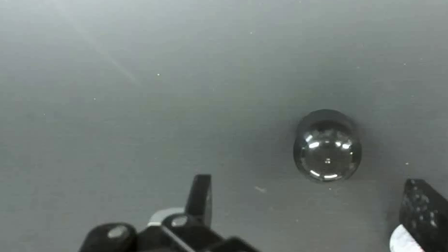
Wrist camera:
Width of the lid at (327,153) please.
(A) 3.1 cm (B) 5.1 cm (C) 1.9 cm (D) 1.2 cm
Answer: (B)
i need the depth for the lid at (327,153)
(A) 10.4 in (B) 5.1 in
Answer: (A)
